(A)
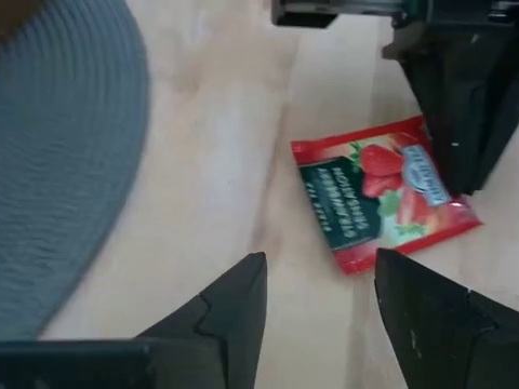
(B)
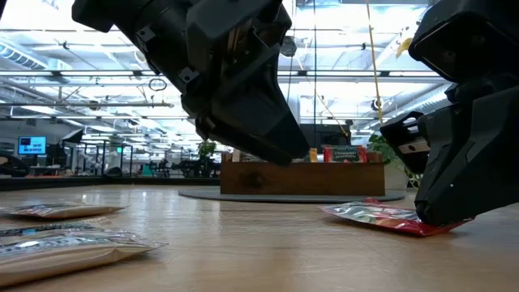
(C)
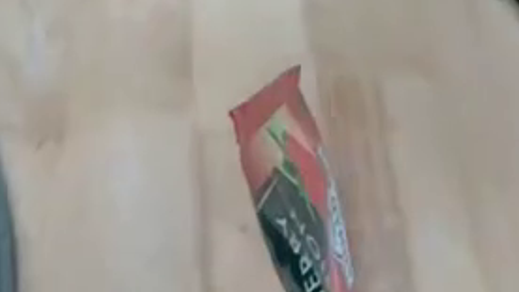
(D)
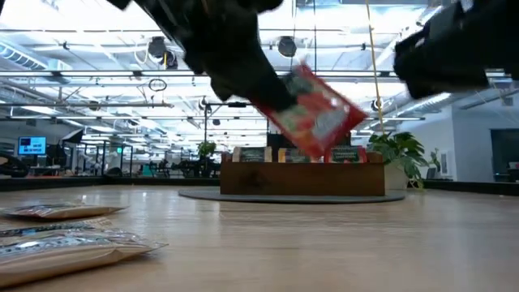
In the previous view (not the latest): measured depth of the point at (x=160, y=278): 7.7in
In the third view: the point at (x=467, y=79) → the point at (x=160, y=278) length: 5.6in
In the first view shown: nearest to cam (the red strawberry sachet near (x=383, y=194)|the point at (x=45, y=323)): The point at (x=45, y=323)
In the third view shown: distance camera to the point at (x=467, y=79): 9.6in
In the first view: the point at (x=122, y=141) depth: 6.8in
